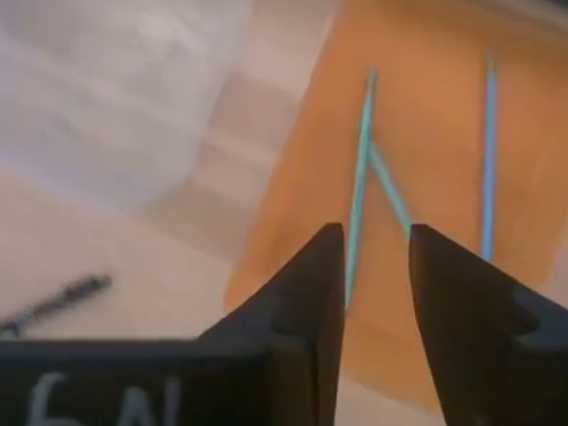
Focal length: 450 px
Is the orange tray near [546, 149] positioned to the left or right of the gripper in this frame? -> Right, judging by the image.
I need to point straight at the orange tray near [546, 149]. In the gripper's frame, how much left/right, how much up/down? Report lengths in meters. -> You'd move 0.149 m to the right and 0.045 m down.
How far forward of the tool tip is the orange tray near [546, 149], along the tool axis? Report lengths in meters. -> That'd be 0.229 m.
